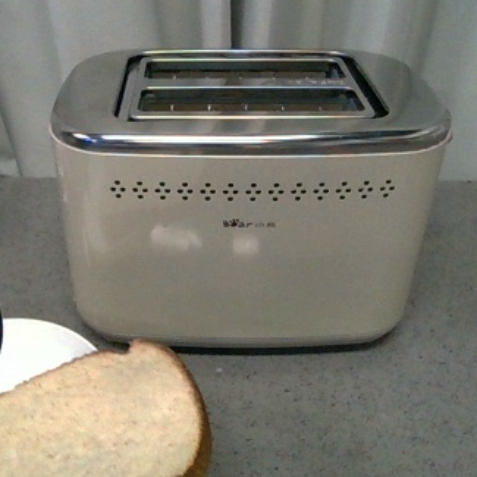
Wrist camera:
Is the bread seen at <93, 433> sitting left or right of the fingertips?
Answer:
left
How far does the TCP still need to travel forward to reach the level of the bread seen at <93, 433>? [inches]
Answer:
4.3 in
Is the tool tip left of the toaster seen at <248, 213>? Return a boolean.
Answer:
true
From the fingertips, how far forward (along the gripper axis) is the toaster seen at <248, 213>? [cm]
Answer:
22.3 cm
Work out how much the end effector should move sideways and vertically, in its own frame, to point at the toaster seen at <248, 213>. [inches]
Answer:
right by 1.2 in and down by 5.1 in
